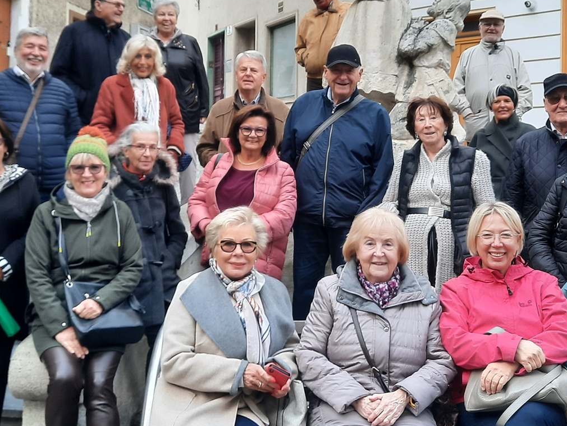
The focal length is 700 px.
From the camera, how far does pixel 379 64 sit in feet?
19.9

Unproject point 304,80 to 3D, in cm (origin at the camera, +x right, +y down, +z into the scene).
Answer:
(44, -276, 1439)

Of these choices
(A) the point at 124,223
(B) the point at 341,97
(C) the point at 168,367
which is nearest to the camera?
(C) the point at 168,367

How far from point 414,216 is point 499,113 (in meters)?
1.27

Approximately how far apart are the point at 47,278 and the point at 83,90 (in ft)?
7.02

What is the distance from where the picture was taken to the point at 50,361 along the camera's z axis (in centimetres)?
313

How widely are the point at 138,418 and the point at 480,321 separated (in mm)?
2062

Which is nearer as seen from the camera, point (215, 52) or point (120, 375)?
point (120, 375)

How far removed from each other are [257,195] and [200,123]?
2209 mm

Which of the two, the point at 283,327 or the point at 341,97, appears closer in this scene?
the point at 283,327

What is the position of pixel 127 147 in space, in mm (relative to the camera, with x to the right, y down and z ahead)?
(-776, -328, 3488)

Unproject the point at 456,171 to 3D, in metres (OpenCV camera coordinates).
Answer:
(0.93, -0.23, 3.79)

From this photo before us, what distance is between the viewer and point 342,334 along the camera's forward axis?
2805 millimetres

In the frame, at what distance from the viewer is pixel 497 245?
9.41 feet

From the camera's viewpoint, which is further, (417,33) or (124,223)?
(417,33)

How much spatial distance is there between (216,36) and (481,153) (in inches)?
652

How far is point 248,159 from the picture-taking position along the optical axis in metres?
3.81

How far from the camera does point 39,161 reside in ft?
13.5

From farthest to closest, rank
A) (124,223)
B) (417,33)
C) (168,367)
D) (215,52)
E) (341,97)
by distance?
(215,52) > (417,33) > (341,97) > (124,223) > (168,367)

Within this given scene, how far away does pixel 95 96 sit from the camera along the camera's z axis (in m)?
5.02

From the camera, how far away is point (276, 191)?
12.2ft

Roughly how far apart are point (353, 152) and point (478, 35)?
8787 mm

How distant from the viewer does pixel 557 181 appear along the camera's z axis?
3.36m
